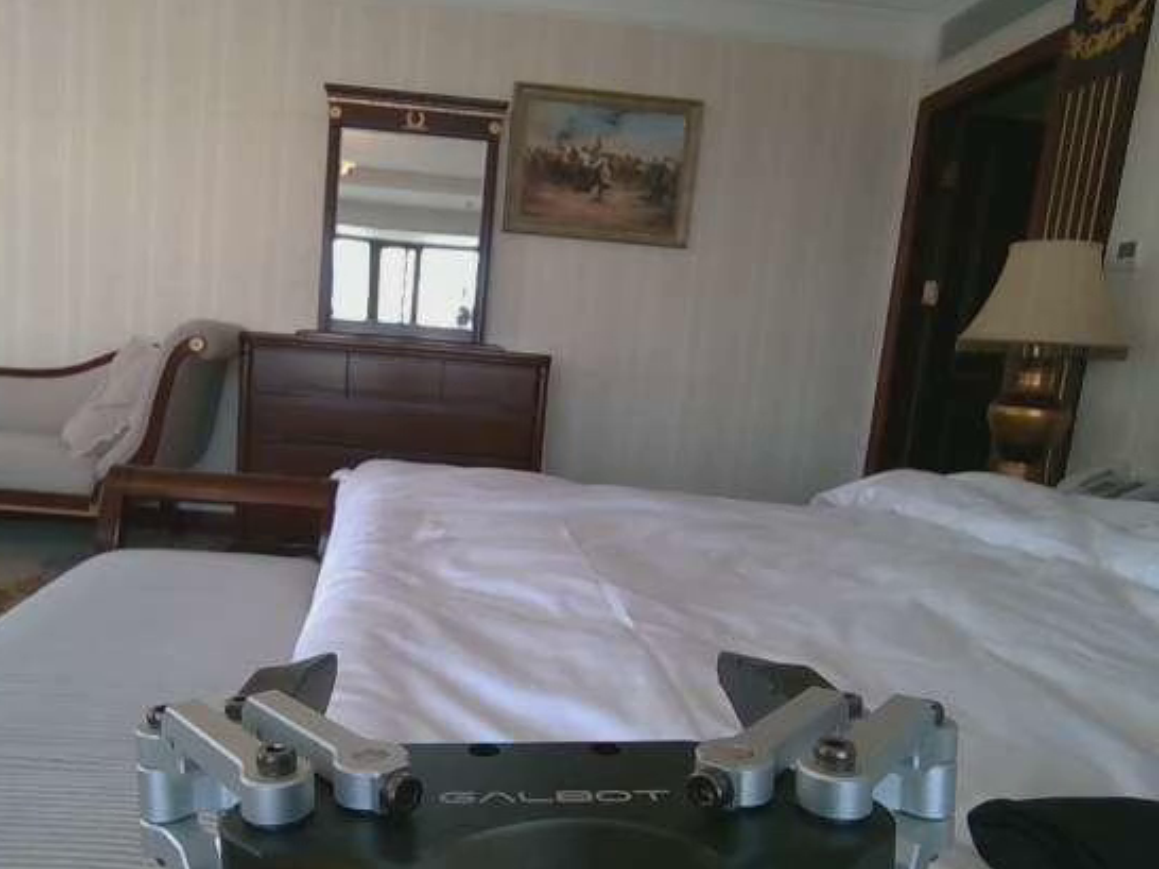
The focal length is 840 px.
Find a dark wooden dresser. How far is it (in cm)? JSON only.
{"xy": [332, 402], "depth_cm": 311.0}
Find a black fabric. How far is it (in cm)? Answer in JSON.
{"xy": [1085, 855], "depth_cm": 41.6}
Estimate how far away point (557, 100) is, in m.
3.457
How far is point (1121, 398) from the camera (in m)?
2.424
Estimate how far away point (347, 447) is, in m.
3.137
